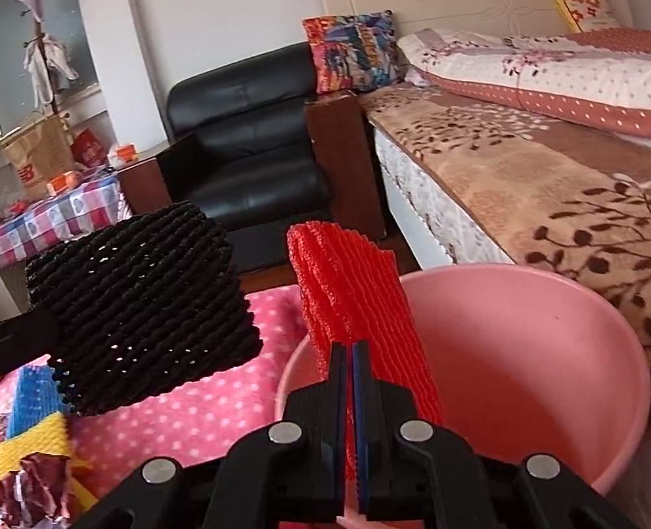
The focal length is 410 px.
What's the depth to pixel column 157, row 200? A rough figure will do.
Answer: It's roughly 137 cm from the lens.
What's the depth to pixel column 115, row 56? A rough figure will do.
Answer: It's roughly 165 cm from the lens.
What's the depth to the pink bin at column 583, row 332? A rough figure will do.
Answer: It's roughly 24 cm from the lens.
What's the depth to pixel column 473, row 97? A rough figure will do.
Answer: It's roughly 96 cm from the lens.
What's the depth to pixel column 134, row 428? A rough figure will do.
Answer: It's roughly 29 cm from the lens.
